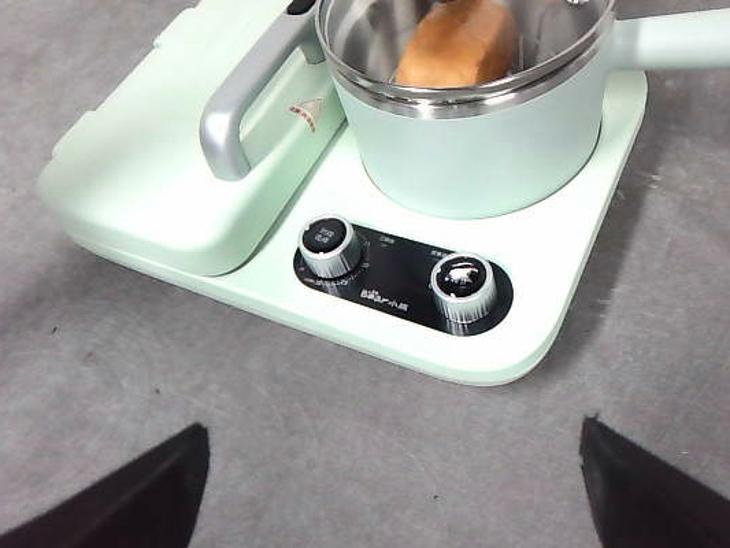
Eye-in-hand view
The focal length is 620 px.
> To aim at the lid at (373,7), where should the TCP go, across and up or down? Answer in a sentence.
In the wrist camera view, aligning the jaws with the lid at (373,7) takes a move of 1.1 cm left and 9.6 cm up.
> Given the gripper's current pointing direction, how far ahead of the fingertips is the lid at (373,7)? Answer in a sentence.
Only counting the approach direction, the lid at (373,7) is forward of the fingertip plane by 27.7 cm.
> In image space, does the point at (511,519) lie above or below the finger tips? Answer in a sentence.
The point at (511,519) appears below the finger tips in the frame.
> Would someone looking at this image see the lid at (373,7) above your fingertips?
Yes.
